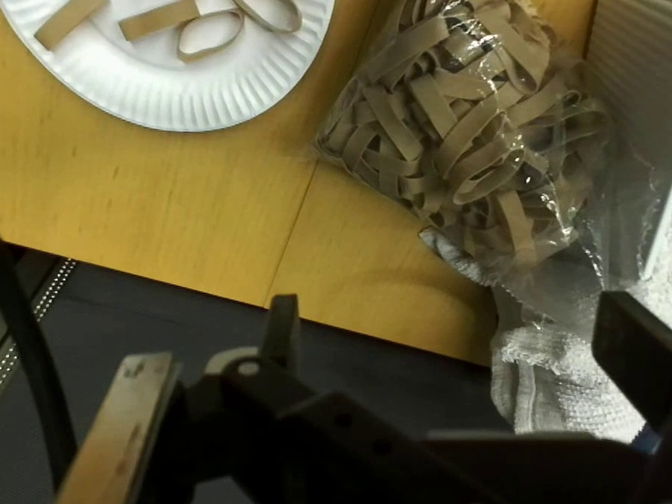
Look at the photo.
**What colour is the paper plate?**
The paper plate is white.

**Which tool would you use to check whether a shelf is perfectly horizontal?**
A spirit level

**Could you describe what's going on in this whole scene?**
A wooden tabletop is seen from above, with a paper plate holding a few tan bands and a clear plastic bag packed with many more of them. A whitish knitted fabric item sits near the right side, and dark gripper parts reach in along the bottom of the view.

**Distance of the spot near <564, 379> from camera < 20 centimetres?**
No

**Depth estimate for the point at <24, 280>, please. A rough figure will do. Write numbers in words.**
Fifty-four centimetres

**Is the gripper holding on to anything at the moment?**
No, nothing

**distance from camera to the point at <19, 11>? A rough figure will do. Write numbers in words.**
Thirty-eight centimetres

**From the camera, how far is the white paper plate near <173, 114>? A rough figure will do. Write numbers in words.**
Forty-two centimetres

